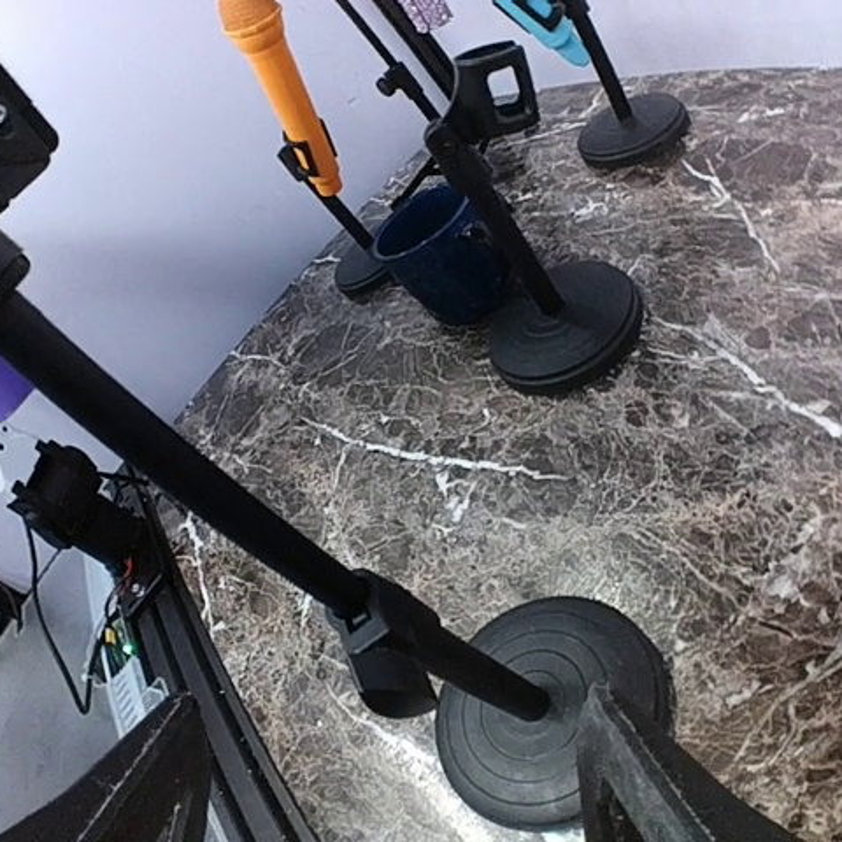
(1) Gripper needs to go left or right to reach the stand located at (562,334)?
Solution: Confirmed: right.
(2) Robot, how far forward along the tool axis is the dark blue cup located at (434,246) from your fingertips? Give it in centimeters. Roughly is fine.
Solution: About 36cm, forward only.
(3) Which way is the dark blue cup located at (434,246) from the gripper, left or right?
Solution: Should be right.
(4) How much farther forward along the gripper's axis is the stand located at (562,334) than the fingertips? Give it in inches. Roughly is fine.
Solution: 11in or so.
